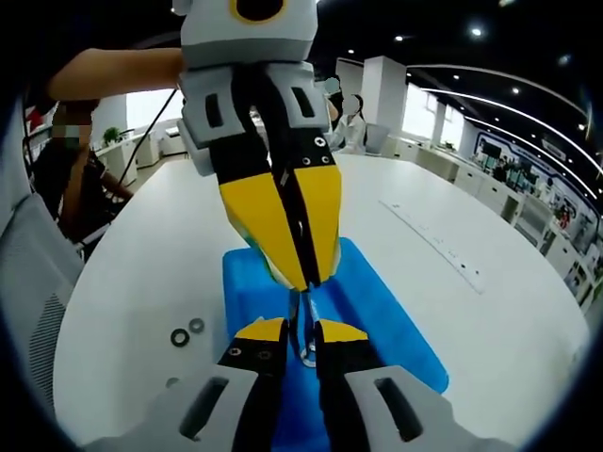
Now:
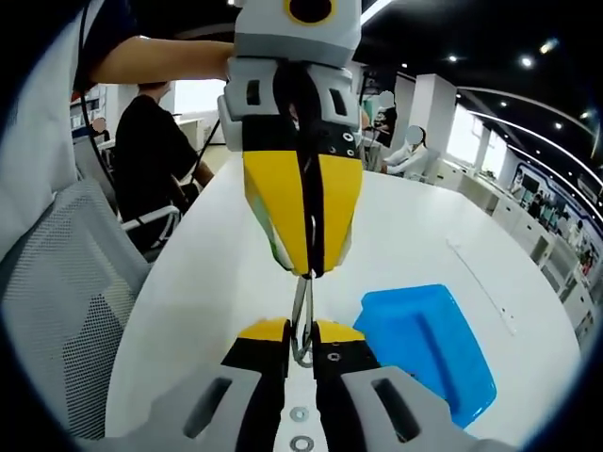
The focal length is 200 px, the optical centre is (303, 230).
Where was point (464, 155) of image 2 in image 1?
[420, 131]
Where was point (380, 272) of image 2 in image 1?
hidden
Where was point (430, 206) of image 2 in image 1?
[367, 175]
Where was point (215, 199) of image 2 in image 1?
[143, 200]
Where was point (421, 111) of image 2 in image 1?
[371, 93]
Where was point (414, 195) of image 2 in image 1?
[350, 167]
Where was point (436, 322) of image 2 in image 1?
[348, 287]
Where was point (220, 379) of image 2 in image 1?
on the gripper
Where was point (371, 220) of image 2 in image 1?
hidden
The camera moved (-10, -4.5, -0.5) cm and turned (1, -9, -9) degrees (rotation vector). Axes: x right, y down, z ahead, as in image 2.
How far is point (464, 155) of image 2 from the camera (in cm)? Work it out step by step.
Match in image 1: (420, 131)
Lens distortion: too large to triangulate
Depth by eye ≈ 360.5 cm
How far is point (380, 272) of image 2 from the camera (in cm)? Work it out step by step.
Match in image 1: hidden, so can't triangulate
Depth by eye ≈ 28.0 cm
